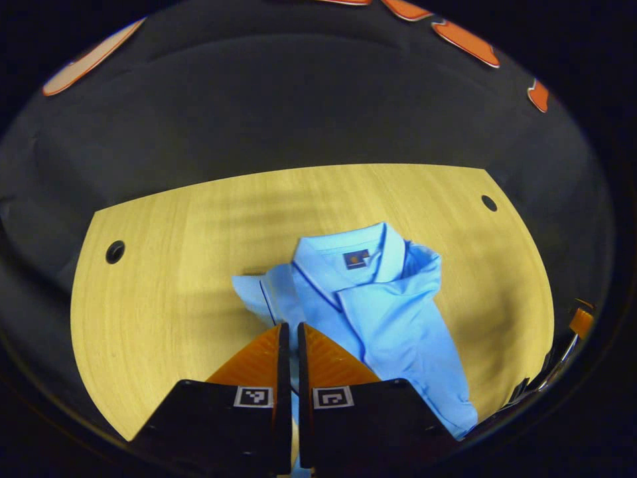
Seen from the camera, the light blue polo shirt @ (x=393, y=312) lies at a depth of 23 cm.
Seen from the camera, the wooden table @ (x=167, y=299) lies at a depth of 25 cm.
Seen from the camera, pixel (x=121, y=216) lies at a depth of 32 cm.
Seen from the camera, pixel (x=263, y=196) lies at a depth of 36 cm.
Seen from the camera, pixel (x=381, y=159) lies at a depth of 41 cm.
